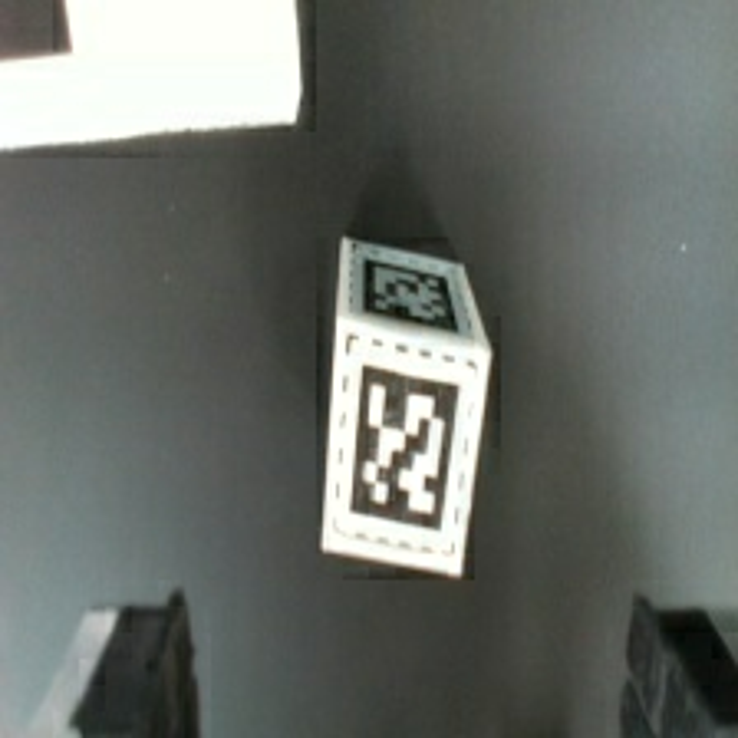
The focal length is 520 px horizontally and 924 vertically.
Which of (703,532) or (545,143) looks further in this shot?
(703,532)

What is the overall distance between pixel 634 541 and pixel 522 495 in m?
0.03

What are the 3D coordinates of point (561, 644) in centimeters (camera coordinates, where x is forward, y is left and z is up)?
(15.7, -5.6, -4.8)

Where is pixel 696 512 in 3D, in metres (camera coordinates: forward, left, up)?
(0.147, -0.091, -0.024)

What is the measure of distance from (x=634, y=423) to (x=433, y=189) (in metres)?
0.07

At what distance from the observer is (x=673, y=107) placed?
0.12 metres

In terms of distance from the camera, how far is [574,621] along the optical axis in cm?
15.5

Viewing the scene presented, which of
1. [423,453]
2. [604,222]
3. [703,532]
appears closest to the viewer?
[423,453]

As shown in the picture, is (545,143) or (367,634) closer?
(545,143)

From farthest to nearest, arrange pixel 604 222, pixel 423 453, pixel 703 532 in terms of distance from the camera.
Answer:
1. pixel 703 532
2. pixel 604 222
3. pixel 423 453

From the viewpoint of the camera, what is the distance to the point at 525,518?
0.482 ft

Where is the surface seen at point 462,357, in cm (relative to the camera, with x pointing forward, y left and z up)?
(10.2, -1.7, 0.1)

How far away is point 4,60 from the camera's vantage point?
11.7 centimetres

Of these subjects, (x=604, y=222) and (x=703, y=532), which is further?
(x=703, y=532)

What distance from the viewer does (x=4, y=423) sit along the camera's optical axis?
0.14 meters

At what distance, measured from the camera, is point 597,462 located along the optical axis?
143mm

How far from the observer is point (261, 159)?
12.3cm

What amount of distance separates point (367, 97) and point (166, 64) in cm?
4.5

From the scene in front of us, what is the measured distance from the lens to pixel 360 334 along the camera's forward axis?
0.330 ft

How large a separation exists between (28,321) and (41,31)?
41mm

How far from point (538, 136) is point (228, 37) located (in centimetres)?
7.2

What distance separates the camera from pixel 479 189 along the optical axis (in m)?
0.12

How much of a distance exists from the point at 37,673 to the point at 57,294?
0.234ft
